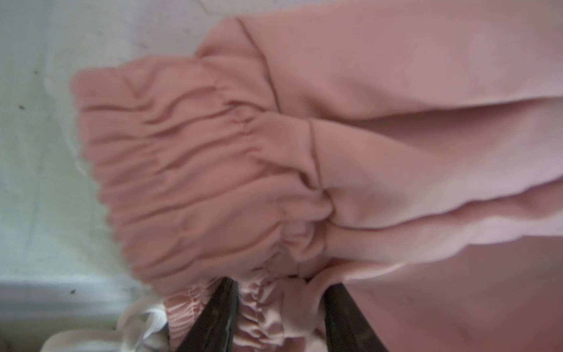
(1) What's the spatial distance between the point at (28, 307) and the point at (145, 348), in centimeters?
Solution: I'd say 4.7 centimeters.
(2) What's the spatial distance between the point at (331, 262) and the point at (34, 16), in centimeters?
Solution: I'd say 12.5 centimeters.
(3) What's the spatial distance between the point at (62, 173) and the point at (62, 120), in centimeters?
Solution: I'd say 1.8 centimeters.
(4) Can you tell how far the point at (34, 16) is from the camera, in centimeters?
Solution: 6.5 centimeters.
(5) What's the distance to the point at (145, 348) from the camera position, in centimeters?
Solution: Looks like 10.0 centimeters.
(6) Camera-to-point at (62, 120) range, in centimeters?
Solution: That's 7.4 centimeters.
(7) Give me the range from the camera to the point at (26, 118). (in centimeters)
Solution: 7.2 centimeters.
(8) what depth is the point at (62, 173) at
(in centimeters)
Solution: I'd say 7.9 centimeters.
